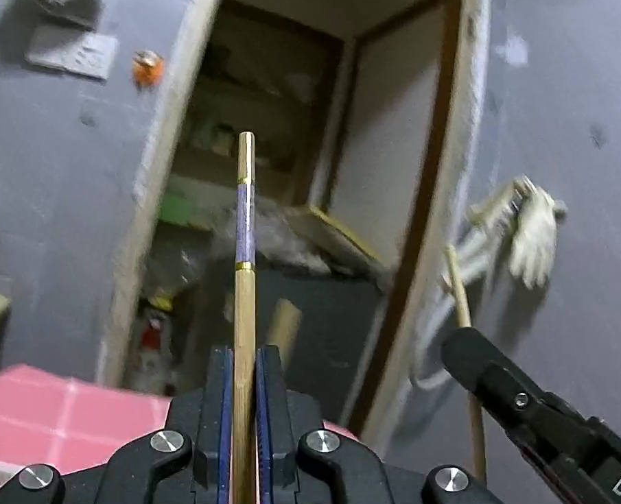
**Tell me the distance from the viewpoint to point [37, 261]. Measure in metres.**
Estimated at 0.683 metres.

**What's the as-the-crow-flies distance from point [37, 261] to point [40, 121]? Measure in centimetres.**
I get 27.5 centimetres.

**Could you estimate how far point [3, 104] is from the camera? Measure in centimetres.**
Approximately 60.9 centimetres.

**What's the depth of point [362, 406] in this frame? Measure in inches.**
Approximately 45.1 inches.

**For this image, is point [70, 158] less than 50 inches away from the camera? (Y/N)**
Y

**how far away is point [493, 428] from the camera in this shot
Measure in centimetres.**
The camera is 86.9 centimetres from point [493, 428].

